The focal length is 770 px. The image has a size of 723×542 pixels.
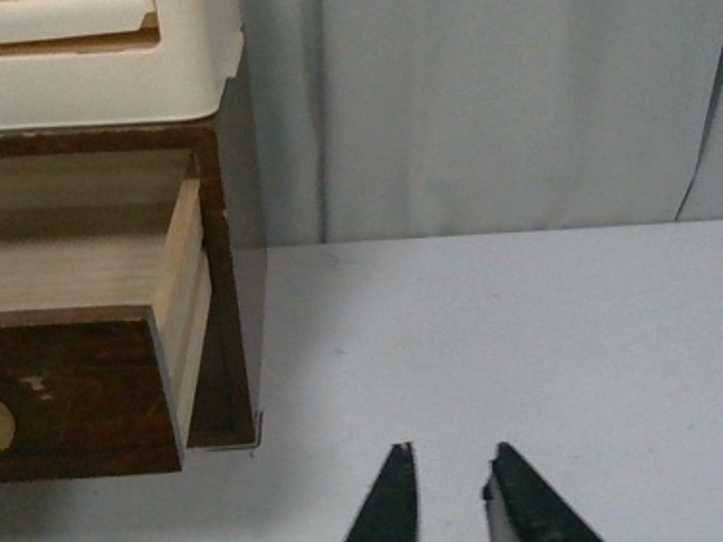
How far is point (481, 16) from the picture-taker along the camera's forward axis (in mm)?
606

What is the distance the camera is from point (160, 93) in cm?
37.6

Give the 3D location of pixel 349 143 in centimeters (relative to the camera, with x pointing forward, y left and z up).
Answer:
(66.5, 1.1, 11.0)

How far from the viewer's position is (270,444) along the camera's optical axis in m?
0.498

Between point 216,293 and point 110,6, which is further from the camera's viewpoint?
point 216,293

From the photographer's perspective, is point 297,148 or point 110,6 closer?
point 110,6

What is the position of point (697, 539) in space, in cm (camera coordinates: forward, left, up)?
(43.0, -19.0, -15.2)

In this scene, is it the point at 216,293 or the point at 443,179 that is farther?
the point at 443,179

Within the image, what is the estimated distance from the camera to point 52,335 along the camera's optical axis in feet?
0.882

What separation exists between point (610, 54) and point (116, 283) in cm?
43.8

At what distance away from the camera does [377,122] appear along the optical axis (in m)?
0.655

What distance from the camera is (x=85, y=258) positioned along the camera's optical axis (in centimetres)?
45.1

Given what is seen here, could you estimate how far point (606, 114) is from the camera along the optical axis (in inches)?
26.12

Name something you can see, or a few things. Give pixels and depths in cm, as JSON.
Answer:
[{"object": "drawer", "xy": [68, 396], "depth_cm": 28.4}]

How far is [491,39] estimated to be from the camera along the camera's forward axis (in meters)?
0.617

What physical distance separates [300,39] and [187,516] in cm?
37.8

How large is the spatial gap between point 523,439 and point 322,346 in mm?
173

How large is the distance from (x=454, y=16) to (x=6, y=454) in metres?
0.462
